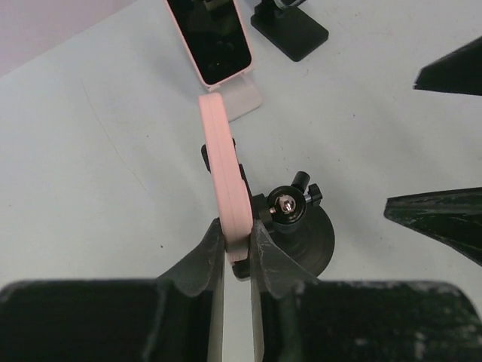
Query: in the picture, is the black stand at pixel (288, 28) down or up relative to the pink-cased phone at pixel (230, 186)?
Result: Up
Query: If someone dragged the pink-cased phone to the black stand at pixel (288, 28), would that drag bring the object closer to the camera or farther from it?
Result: Farther
